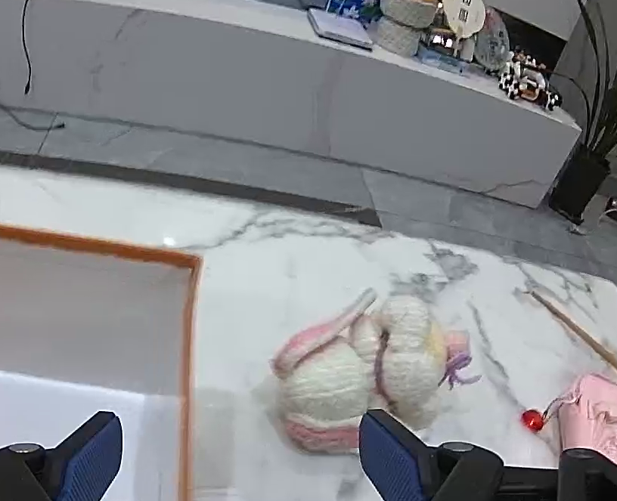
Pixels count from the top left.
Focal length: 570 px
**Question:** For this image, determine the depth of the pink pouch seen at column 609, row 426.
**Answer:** ~0.380 meters

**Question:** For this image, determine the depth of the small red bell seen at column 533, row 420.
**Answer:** ~0.398 meters

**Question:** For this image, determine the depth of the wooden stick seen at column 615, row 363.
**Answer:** ~0.497 meters

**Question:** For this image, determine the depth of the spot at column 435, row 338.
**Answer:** ~0.343 meters

